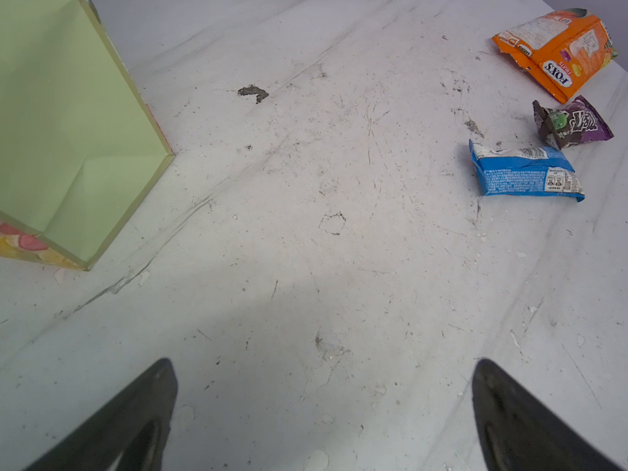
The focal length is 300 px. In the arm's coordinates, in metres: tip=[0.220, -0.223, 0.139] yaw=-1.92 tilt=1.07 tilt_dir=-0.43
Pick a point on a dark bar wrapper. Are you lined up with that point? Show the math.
Dark bar wrapper: at (568, 126)
Going straight down, the gripper lands at: (297, 403)
Offset right in the picture: about 0.281 m
Offset up in the picture: about 0.239 m
Picture right, in the arm's axes = (cos(yaw), sin(yaw)) = (cos(-1.92), sin(-1.92)) = (-0.342, -0.940)
Picture up, in the arm's axes = (-sin(yaw), cos(yaw)) = (0.940, -0.342)
Move = offset right * picture right + offset up * picture up = 0.281 * (-0.342, -0.940) + 0.239 * (0.940, -0.342) = (0.129, -0.346) m
Target = tip + move = (0.220, -0.223) + (0.129, -0.346) = (0.349, -0.569) m
Length of the move = sqrt(0.129^2 + (-0.346)^2) = 0.369 m
Lined up (within 0.02 m)? 0.369 >= 0.02, so no
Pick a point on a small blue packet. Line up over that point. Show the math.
Small blue packet: at (530, 170)
Going straight down, the gripper lands at: (297, 403)
Offset right in the picture: about 0.221 m
Offset up in the picture: about 0.184 m
Picture right, in the arm's axes = (cos(yaw), sin(yaw)) = (cos(-1.92), sin(-1.92)) = (-0.342, -0.940)
Picture up, in the arm's axes = (-sin(yaw), cos(yaw)) = (0.940, -0.342)
Move = offset right * picture right + offset up * picture up = 0.221 * (-0.342, -0.940) + 0.184 * (0.940, -0.342) = (0.097, -0.271) m
Target = tip + move = (0.220, -0.223) + (0.097, -0.271) = (0.317, -0.494) m
Length of the move = sqrt(0.097^2 + (-0.271)^2) = 0.288 m
Lined up to begin with (within 0.02 m)? 0.288 >= 0.02, so no
